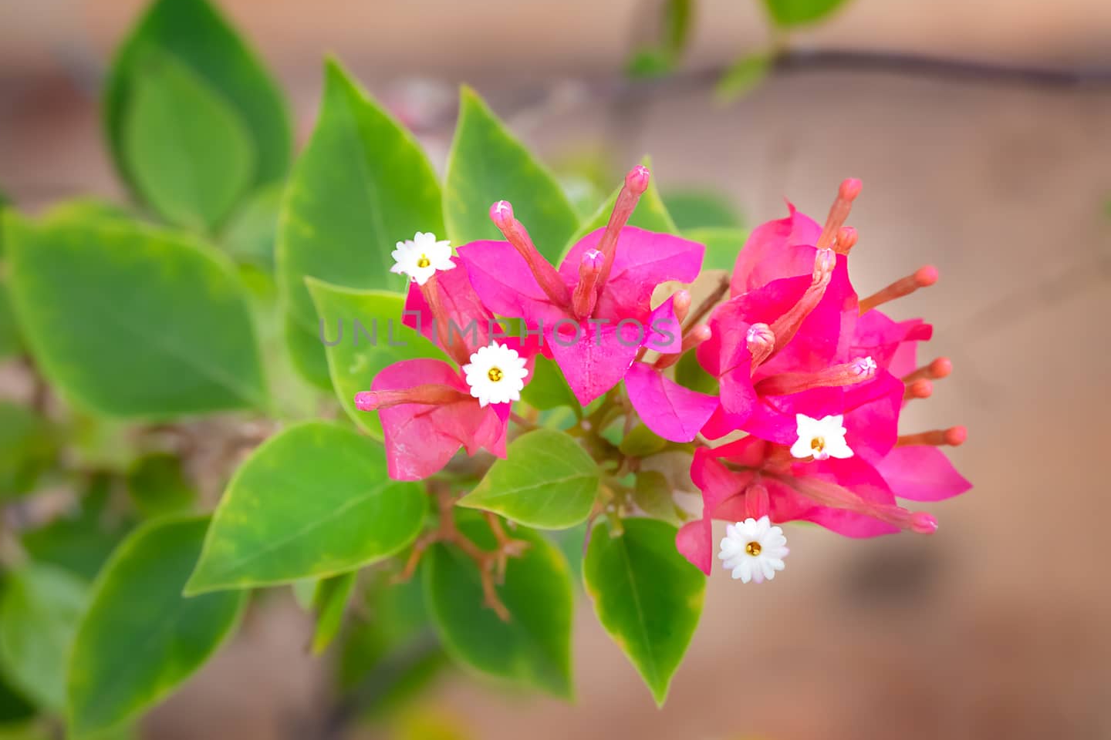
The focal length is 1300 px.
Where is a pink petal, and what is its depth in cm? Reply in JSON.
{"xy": [637, 268], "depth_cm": 18.6}
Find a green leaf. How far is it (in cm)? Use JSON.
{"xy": [349, 209], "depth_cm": 23.6}
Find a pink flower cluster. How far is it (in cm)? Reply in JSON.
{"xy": [752, 349], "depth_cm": 17.4}
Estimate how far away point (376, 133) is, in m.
0.233
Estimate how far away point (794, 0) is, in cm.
31.9
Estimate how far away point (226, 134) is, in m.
0.317
